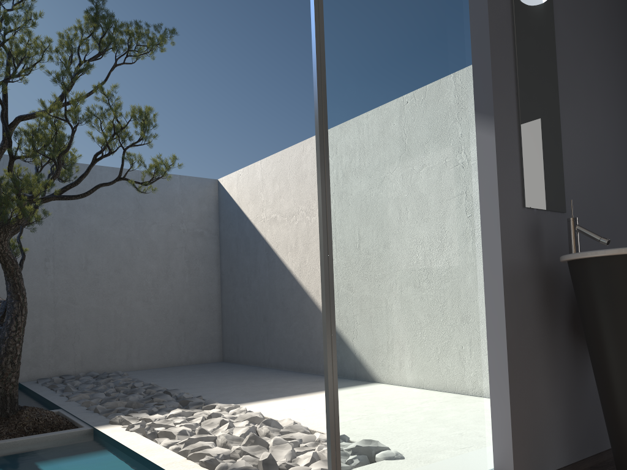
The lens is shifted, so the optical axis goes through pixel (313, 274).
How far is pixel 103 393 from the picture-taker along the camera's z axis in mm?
5230

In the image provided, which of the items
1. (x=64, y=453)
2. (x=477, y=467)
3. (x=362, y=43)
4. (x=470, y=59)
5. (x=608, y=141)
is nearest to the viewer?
(x=362, y=43)

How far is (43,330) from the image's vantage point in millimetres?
6677

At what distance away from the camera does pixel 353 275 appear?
200cm

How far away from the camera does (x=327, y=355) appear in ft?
6.18

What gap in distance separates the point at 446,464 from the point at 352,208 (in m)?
1.13

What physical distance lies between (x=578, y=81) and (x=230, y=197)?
5681 millimetres

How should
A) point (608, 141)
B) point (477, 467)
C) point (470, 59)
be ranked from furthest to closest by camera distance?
point (608, 141) > point (470, 59) > point (477, 467)

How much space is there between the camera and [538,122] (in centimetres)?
258

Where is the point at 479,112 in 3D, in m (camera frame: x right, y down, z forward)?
(0.75, -0.73, 2.45)

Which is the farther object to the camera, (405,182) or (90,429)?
(90,429)

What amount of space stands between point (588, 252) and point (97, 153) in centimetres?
300

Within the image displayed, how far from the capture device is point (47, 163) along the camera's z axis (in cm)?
451

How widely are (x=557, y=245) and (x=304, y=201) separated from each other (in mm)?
4083

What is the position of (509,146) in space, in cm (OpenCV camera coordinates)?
(89, -58, 245)

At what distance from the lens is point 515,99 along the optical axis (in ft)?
8.20

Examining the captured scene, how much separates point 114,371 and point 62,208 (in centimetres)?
221

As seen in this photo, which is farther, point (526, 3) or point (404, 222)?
point (526, 3)

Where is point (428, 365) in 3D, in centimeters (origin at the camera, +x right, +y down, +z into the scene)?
(47, 37, 220)

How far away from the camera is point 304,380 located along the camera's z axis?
5.78m

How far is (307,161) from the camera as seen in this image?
251 inches

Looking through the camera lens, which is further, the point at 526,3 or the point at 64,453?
the point at 64,453

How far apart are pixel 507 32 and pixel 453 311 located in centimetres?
132
